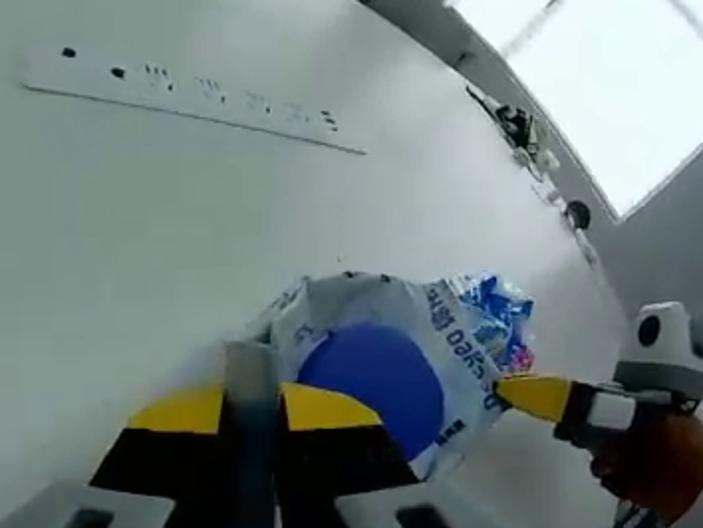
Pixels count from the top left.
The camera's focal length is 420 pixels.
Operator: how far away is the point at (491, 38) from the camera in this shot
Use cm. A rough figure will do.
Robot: Looks like 222 cm.
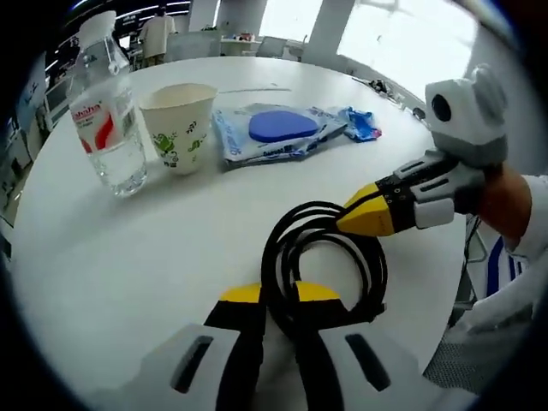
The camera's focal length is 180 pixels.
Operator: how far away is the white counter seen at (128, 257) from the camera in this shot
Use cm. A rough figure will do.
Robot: Looks like 11 cm.
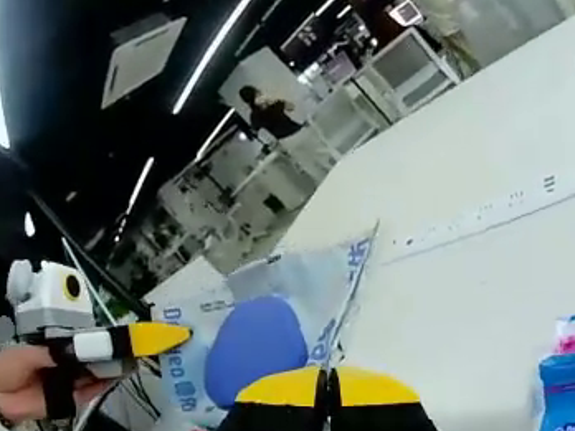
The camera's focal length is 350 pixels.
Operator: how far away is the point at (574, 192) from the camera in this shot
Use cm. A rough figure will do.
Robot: Looks like 25 cm.
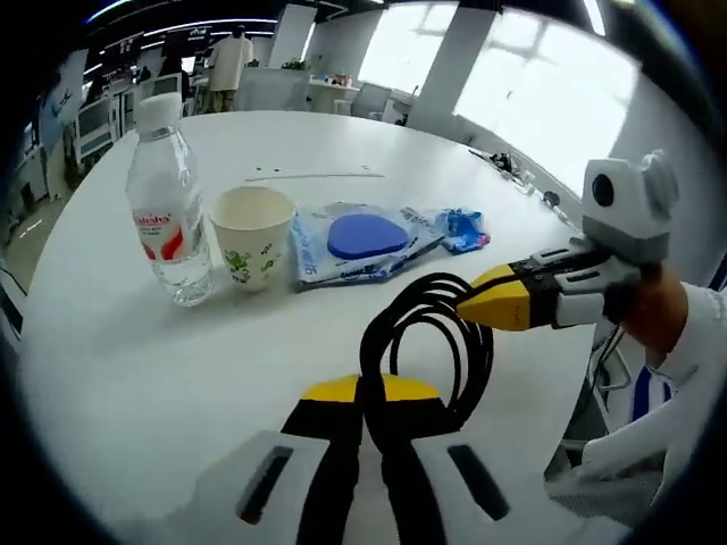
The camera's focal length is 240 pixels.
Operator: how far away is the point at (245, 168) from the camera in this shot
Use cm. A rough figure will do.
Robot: Looks like 36 cm.
